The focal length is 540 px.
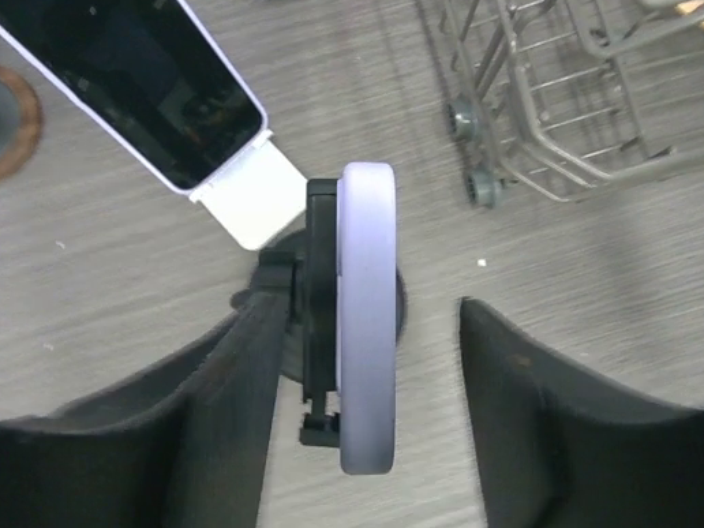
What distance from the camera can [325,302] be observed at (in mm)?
176

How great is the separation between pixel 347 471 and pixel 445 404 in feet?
0.882

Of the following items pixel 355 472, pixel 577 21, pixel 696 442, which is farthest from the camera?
pixel 577 21

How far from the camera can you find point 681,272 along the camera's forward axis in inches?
14.86

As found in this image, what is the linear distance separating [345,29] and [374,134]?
0.088m

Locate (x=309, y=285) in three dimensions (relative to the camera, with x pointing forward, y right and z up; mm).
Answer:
(179, -14, -7)

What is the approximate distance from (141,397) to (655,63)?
17.49 inches

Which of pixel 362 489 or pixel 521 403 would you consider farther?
pixel 362 489

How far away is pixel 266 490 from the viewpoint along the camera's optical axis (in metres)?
0.374

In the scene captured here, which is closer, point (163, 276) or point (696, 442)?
point (696, 442)

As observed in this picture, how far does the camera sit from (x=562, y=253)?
38.3cm

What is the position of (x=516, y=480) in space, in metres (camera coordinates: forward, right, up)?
(0.091, 0.028, -0.037)

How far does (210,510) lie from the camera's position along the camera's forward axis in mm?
88

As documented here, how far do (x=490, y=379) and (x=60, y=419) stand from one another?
0.077m

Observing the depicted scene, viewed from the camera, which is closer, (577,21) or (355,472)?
(355,472)

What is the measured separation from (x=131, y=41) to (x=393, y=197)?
215 mm

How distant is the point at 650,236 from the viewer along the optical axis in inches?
15.01

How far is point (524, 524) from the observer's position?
0.086 m

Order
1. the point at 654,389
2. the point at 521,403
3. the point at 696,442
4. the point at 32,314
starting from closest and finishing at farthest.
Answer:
the point at 696,442 → the point at 521,403 → the point at 654,389 → the point at 32,314

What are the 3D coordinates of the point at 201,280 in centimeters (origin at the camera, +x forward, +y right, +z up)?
(39.1, -10.8, -1.1)

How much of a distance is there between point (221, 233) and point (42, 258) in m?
0.131

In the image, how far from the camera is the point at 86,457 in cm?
5.1

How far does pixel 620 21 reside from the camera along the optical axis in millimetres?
399
